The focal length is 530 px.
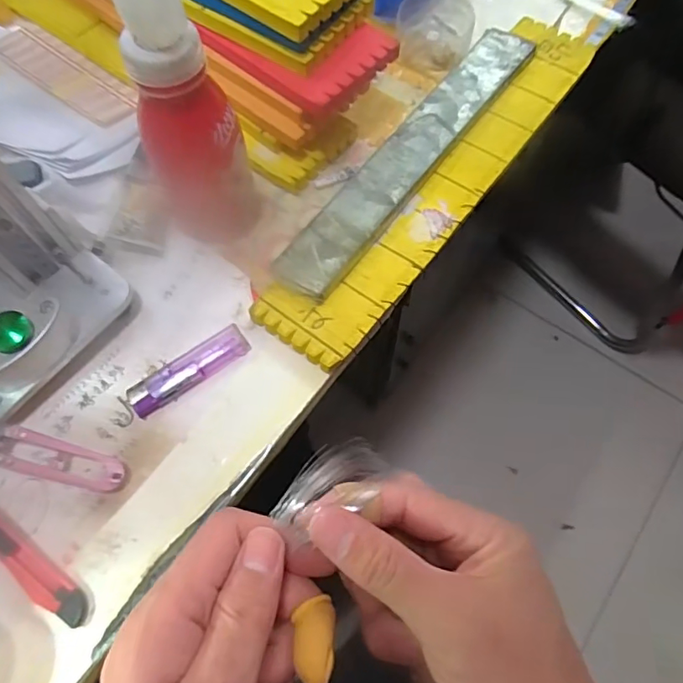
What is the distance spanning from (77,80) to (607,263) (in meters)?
1.201

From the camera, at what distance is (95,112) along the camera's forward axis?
428mm

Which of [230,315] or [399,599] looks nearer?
[399,599]

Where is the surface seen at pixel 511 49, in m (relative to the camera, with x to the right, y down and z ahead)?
(0.137, -0.235, 0.422)

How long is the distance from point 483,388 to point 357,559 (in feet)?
2.965

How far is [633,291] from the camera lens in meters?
1.220

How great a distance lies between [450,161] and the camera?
0.385 metres

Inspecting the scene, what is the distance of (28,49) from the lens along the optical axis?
1.513ft

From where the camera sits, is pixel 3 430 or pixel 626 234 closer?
pixel 3 430

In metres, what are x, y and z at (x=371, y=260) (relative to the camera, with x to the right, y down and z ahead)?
(0.020, -0.054, 0.348)

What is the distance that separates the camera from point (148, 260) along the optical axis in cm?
36.4

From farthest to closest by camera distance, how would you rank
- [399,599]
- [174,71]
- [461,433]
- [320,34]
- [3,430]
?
1. [461,433]
2. [320,34]
3. [3,430]
4. [174,71]
5. [399,599]

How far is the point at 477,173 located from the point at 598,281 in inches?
40.16

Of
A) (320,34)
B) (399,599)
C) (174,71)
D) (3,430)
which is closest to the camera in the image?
(399,599)

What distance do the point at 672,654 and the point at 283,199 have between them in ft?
3.155

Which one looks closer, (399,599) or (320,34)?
(399,599)

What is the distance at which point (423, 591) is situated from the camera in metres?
0.213

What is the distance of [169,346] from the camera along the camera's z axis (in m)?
0.335

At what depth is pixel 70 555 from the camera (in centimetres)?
28.6

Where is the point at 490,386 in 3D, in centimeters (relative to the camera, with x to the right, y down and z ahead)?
(30.5, 9.2, 107.7)

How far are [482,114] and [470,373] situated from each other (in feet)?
2.408

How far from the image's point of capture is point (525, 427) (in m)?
1.048

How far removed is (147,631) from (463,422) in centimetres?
93.2
